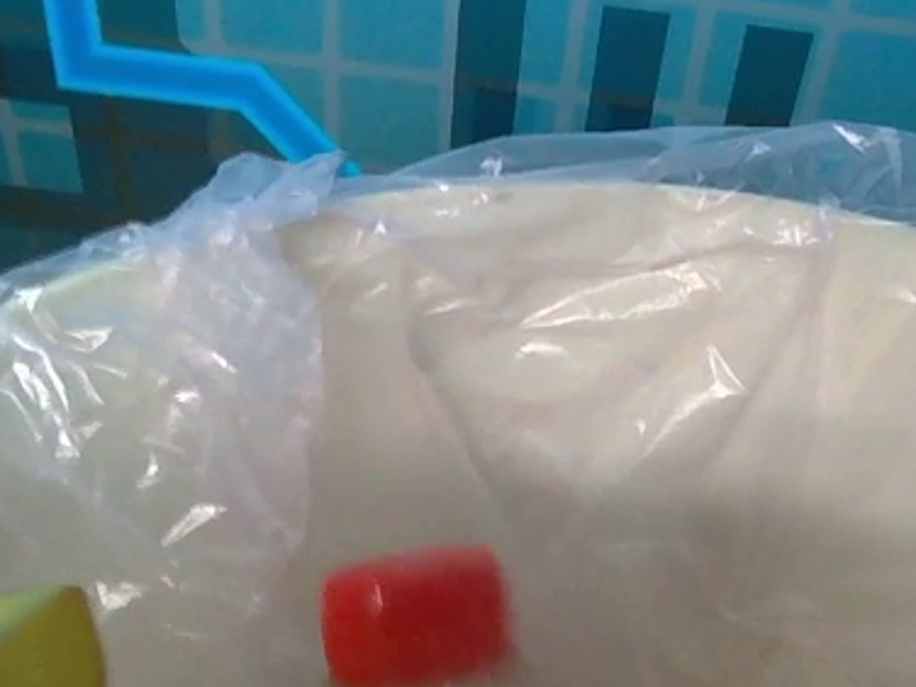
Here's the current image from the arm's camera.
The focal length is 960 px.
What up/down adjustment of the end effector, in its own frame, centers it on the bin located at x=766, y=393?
Down: 35 mm
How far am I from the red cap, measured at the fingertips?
Approximately 121 mm
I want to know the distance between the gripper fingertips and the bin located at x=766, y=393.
Approximately 114 mm
